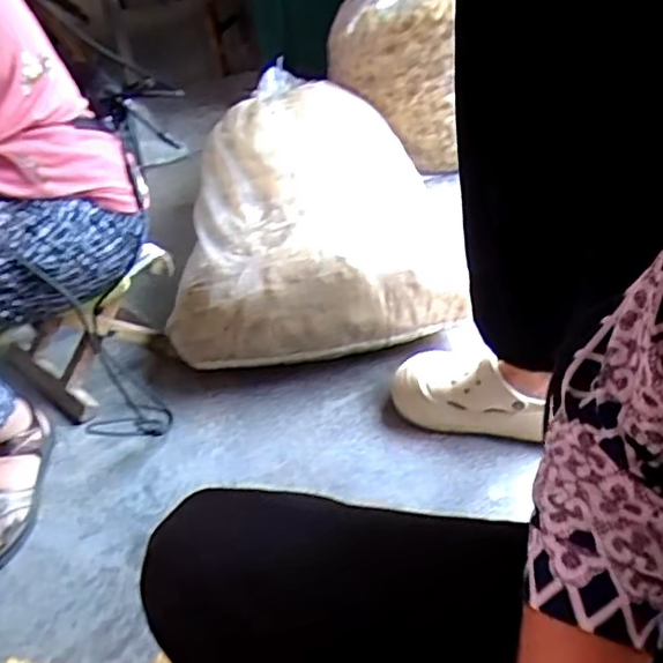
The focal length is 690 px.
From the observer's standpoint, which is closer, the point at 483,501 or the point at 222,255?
the point at 483,501

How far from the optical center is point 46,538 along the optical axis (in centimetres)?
86.3

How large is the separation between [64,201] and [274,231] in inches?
12.44

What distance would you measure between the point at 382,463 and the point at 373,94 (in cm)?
84.8

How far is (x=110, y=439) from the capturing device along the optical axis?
37.46 inches

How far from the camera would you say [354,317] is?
98.0 centimetres

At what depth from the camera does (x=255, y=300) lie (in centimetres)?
96.9

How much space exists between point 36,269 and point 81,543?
13.41 inches

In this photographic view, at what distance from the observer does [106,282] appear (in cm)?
87.6

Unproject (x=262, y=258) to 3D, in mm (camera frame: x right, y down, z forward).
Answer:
(-98, -105, 988)

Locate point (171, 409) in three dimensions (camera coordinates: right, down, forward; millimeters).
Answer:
(-236, 115, 1021)

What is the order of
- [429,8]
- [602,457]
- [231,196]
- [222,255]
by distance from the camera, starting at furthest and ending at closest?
1. [429,8]
2. [231,196]
3. [222,255]
4. [602,457]

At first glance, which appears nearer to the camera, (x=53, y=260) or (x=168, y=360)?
(x=53, y=260)

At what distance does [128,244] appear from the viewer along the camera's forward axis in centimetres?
87.5

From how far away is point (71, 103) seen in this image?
82.2 cm

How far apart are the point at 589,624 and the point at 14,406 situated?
76.9 cm

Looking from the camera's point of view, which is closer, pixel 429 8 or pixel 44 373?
pixel 44 373

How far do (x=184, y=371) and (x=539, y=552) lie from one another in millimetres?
830

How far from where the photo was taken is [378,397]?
100.6 cm

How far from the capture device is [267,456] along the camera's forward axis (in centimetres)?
92.6

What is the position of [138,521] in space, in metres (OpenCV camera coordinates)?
(-0.240, 0.236, 0.860)

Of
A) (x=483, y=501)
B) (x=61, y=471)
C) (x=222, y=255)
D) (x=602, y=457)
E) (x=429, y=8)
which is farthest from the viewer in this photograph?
(x=429, y=8)

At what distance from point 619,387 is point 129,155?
75.4 cm
